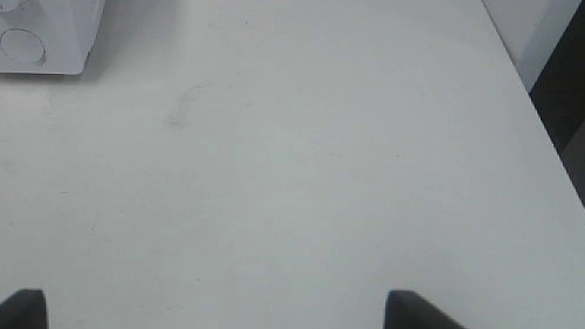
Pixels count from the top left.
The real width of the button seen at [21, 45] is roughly 0.036 m.
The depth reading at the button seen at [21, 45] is 0.489 m.
